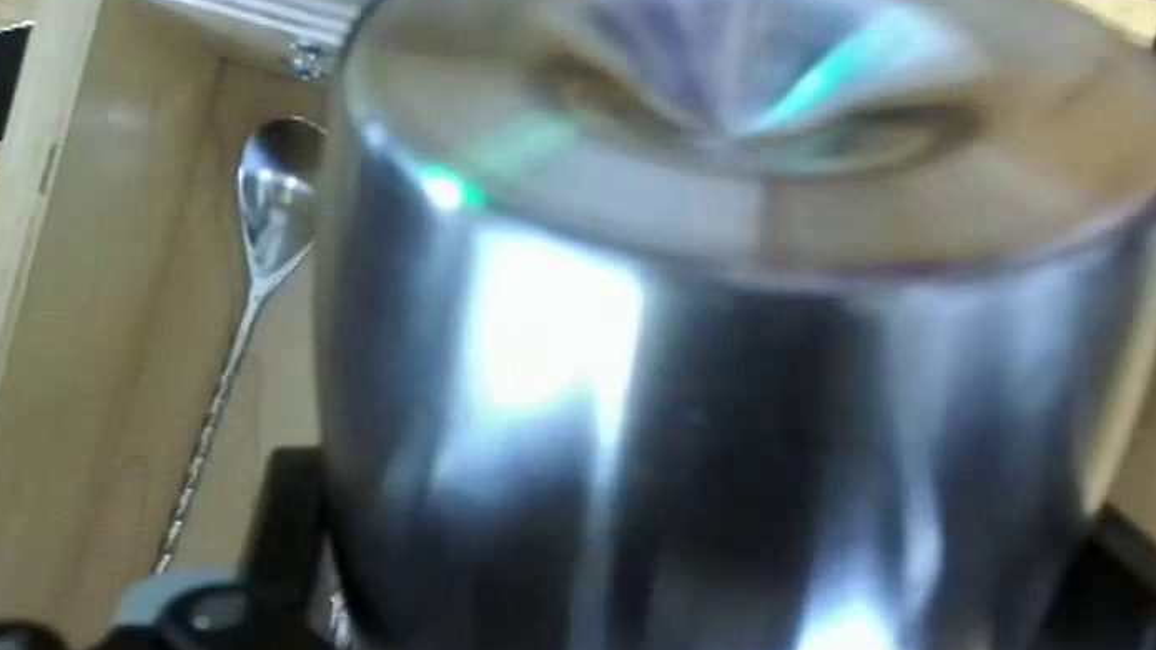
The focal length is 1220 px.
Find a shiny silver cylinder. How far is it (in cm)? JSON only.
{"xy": [757, 173], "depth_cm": 11.2}
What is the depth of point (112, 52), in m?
0.240
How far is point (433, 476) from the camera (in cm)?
12.2
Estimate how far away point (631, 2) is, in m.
0.140
